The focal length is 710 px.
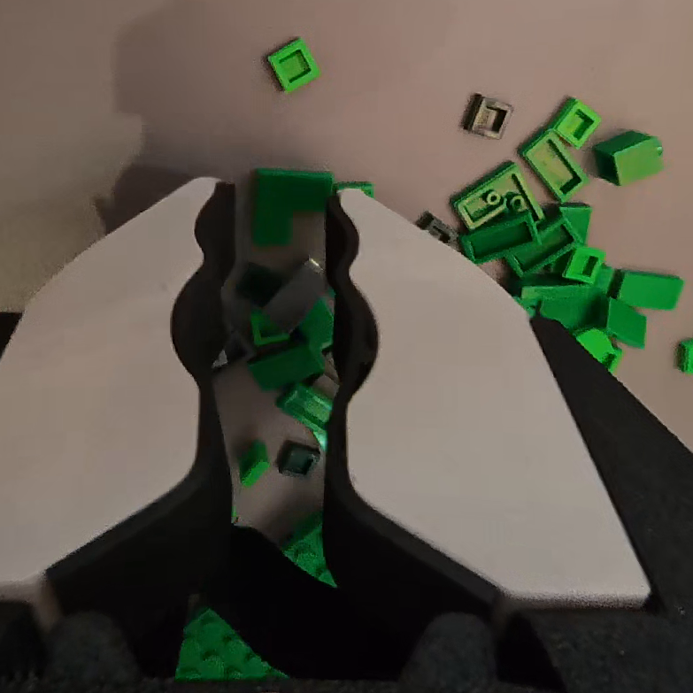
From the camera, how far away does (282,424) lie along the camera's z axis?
0.575 feet

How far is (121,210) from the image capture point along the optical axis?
0.466ft

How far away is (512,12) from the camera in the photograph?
0.459 ft

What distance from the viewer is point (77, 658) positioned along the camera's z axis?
5.9cm

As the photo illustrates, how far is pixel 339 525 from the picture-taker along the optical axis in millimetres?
76

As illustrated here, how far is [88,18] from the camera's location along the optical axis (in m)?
0.123

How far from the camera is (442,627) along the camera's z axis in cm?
6.4

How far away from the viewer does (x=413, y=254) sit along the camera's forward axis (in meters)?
0.106
